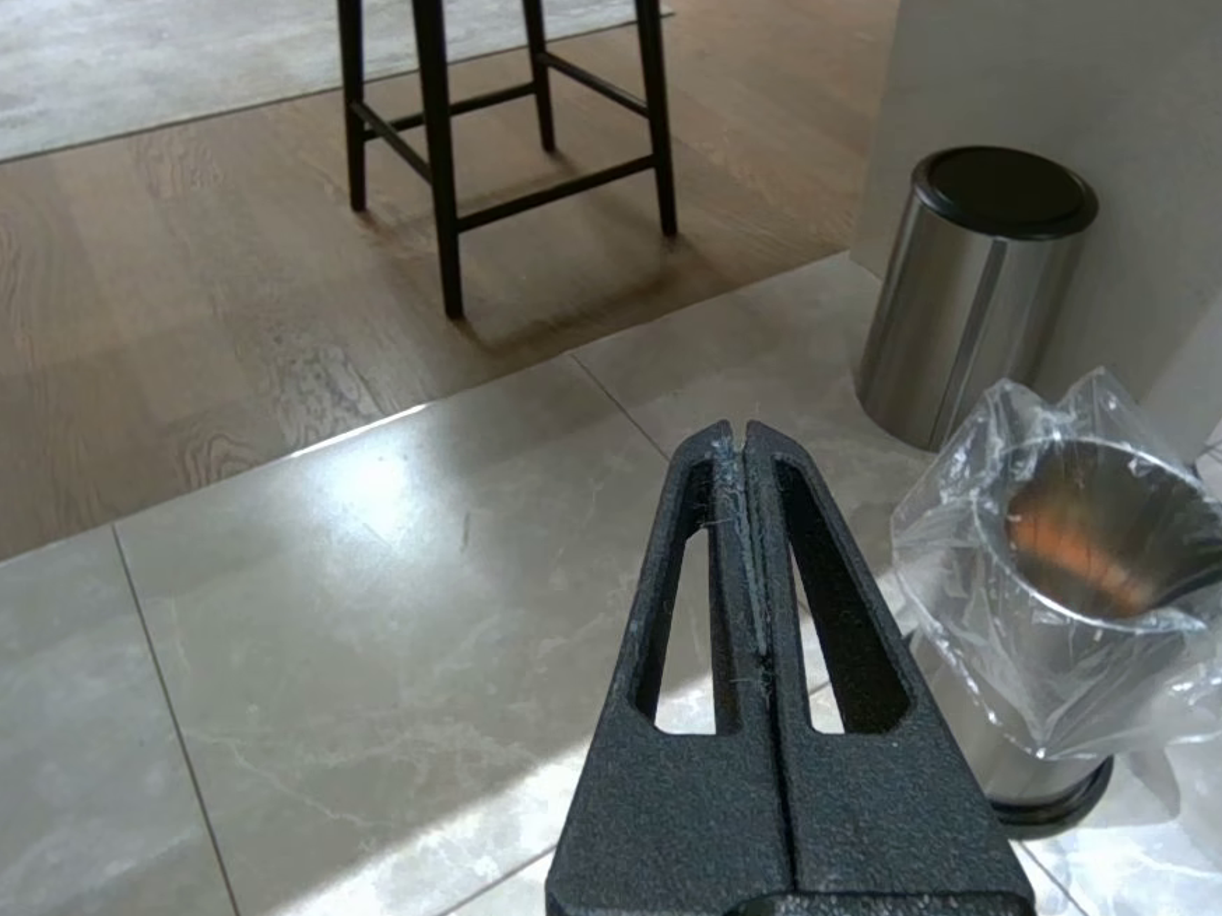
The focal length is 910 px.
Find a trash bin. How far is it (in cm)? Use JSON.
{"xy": [998, 214], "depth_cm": 98.0}
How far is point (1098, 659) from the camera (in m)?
0.633
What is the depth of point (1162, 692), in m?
0.650
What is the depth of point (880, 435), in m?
1.226
